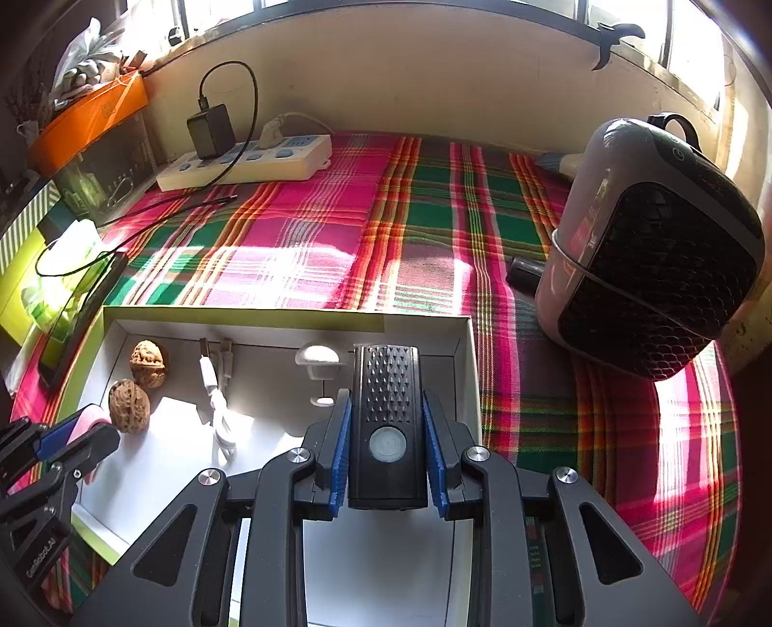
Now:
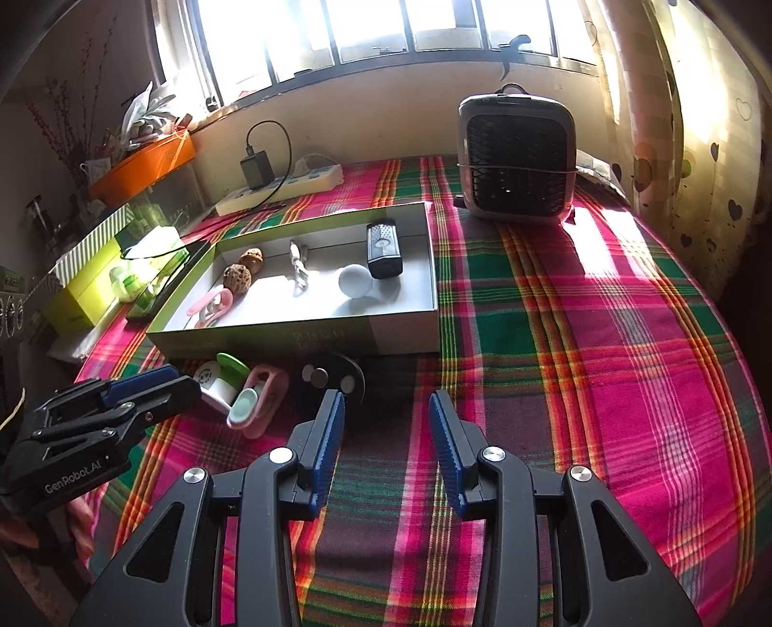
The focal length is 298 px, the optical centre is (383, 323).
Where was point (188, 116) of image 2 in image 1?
[141, 54]
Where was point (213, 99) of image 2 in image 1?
[177, 30]
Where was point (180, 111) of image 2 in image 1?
[130, 48]
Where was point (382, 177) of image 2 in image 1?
[390, 169]
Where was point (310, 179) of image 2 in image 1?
[279, 158]
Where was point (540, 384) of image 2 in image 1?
out of view
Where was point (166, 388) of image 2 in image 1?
moved
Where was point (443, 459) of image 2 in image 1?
on the gripper
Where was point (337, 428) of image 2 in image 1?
on the gripper
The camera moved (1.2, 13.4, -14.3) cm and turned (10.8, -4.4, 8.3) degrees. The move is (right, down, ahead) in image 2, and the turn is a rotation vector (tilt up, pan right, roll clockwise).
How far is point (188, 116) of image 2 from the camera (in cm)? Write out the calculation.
Same point in image 1: (141, 54)
Lens distortion: too large to triangulate
Depth ≈ 42.4 cm
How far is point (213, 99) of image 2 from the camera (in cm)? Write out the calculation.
Same point in image 1: (177, 30)
Lens distortion: too large to triangulate
Depth ≈ 44.5 cm
